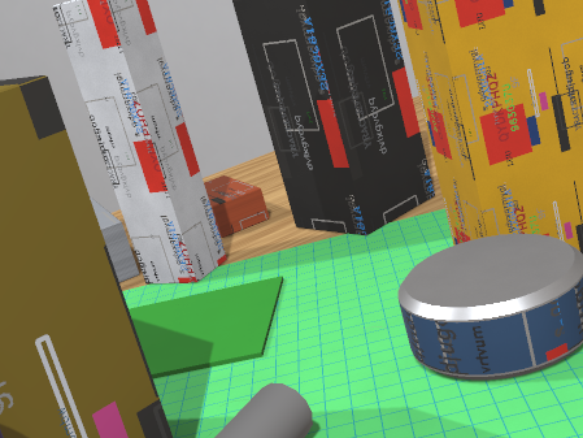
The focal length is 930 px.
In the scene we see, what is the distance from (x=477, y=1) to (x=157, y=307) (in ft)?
0.899

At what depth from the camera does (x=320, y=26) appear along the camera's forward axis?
0.569 metres

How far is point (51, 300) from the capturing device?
0.344 m

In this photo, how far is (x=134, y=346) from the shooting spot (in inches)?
14.46

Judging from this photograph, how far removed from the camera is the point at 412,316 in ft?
1.336

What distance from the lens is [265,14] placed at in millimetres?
594

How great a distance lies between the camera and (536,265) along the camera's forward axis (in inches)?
16.02

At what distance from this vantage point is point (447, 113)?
0.462 meters

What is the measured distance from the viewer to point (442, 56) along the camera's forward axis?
0.442m

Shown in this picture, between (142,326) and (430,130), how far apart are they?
0.676ft

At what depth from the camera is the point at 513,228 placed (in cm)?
46.3

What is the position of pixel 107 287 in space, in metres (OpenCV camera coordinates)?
(-0.071, 0.026, 0.358)

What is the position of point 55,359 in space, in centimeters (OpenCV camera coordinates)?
(-8.8, 5.2, 34.6)

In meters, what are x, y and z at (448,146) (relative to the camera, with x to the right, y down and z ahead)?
(0.081, -0.037, 0.476)
